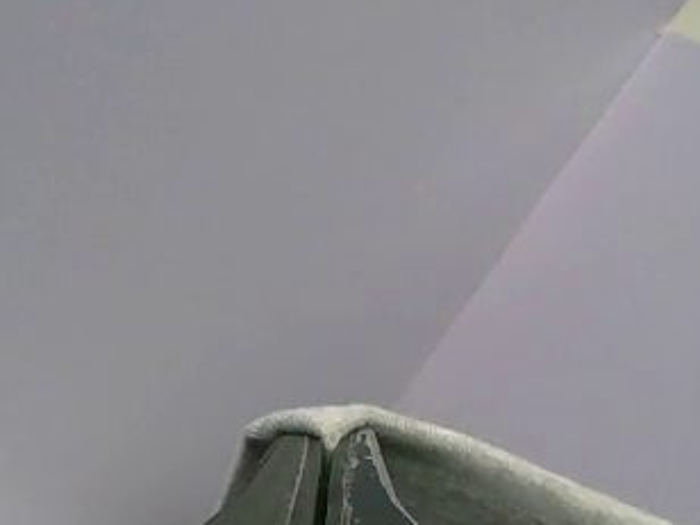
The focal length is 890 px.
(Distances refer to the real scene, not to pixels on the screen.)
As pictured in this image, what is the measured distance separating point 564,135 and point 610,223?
0.123m

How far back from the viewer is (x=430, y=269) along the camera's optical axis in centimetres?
106.2

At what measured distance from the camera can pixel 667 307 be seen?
3.064 ft

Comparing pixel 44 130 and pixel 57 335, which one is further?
pixel 57 335

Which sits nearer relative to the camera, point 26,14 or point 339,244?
point 26,14

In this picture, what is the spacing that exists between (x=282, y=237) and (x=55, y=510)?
378mm

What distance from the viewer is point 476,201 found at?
1.037m

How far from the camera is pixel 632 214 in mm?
990

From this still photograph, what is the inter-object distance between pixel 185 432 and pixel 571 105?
576mm

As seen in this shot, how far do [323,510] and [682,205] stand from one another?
0.926 meters

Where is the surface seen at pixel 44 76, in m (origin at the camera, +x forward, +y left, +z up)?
(0.689, 0.234, 0.142)

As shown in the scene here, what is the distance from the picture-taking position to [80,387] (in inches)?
33.96

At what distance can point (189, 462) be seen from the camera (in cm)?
100.3

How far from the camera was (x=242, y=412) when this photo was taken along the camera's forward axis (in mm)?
1003

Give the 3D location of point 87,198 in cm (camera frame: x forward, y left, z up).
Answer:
(76.0, 22.2, 5.3)

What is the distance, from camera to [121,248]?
805mm

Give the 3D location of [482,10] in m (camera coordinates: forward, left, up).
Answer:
(0.888, -0.133, 0.251)

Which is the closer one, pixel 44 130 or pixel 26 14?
pixel 26 14

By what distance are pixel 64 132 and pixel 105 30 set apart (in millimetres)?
88

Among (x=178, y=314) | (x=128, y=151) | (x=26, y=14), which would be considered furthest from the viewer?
(x=178, y=314)

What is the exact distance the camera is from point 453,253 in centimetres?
106.7

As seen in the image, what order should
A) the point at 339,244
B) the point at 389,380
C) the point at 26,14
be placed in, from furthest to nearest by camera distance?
the point at 389,380
the point at 339,244
the point at 26,14

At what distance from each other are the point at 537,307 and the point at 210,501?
0.454 metres
